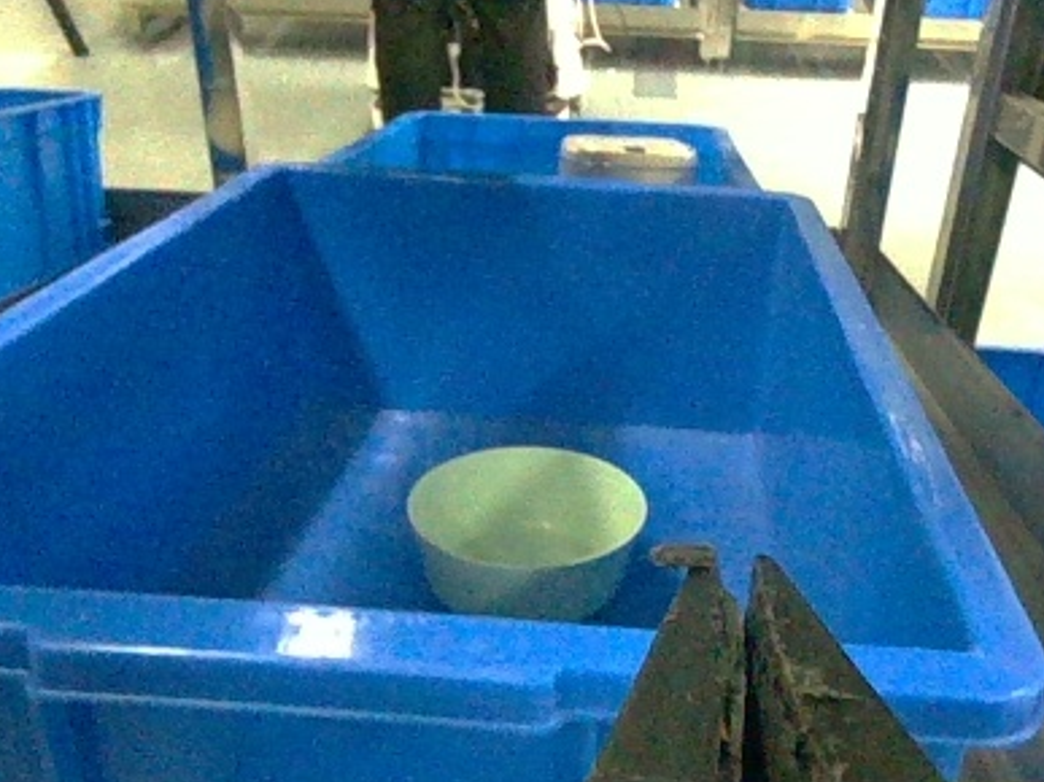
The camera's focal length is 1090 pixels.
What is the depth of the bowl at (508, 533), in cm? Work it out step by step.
Actual size ≈ 11.2 cm
Endpoints: (416, 533), (635, 533)
Apparent size = 635 - 416 = 219 px
Distance = focal length · actual size / apparent size = 1090 · 11.2 / 219 = 55.7 cm
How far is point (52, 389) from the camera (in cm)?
42.9
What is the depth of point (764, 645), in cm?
8.4
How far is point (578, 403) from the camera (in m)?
0.742
